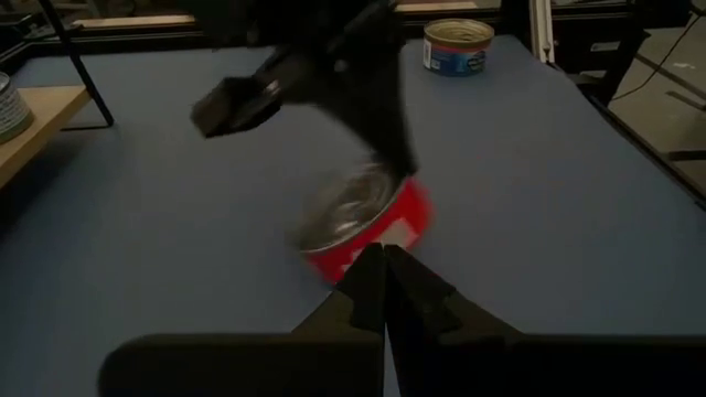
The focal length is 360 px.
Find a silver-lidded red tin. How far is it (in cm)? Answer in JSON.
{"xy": [371, 208], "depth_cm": 19.3}
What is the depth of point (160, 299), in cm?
22.4
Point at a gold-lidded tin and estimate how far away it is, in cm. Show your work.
Position in the image: (457, 38)
Endpoints: (423, 45), (485, 49)
Size in pixels = √((485 − 423)² + (49 − 45)²) = 62 px
True size ≈ 7.3 cm
Depth = focal length × true size / size in pixels = 360 × 7.3 / 62 = 42.4 cm
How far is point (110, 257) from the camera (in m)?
0.25
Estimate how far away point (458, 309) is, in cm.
6.7
